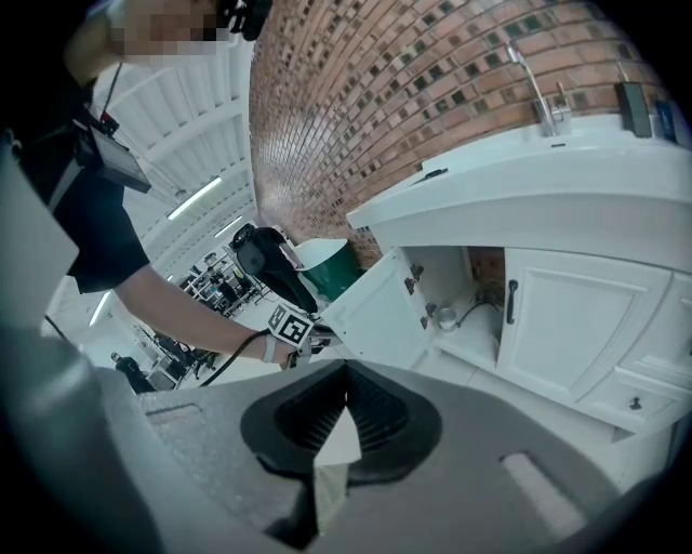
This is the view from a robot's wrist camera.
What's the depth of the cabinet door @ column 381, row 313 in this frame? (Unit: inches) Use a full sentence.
In camera coordinates, the cabinet door @ column 381, row 313 has a depth of 18.5 inches.

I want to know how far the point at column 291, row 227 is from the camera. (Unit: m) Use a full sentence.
The z-distance from the camera to the point at column 291, row 227 is 3.164 meters.

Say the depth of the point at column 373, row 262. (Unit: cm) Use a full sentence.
From the lens, the point at column 373, row 262 is about 162.2 centimeters away.

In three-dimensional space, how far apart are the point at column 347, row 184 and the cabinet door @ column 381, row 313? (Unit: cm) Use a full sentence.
Between the point at column 347, row 184 and the cabinet door @ column 381, row 313, the distance is 102.9 centimeters.

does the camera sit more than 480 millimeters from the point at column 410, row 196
no

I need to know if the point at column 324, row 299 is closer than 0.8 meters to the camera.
no

